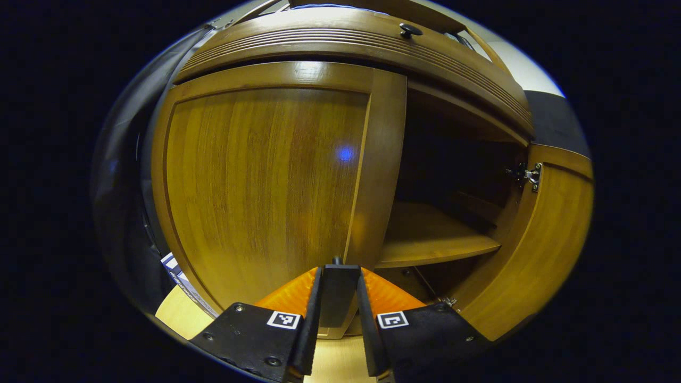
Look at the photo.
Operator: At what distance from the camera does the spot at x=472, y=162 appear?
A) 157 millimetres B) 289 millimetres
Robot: B)
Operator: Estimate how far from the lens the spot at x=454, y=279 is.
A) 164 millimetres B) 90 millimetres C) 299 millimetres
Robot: C)
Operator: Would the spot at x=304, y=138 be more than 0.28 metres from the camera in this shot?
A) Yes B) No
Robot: B)
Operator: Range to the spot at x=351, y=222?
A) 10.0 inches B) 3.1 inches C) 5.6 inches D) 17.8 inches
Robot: C)
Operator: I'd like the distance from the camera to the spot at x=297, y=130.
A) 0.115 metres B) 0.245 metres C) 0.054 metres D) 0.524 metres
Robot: A)
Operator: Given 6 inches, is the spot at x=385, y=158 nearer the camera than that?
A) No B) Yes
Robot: B)
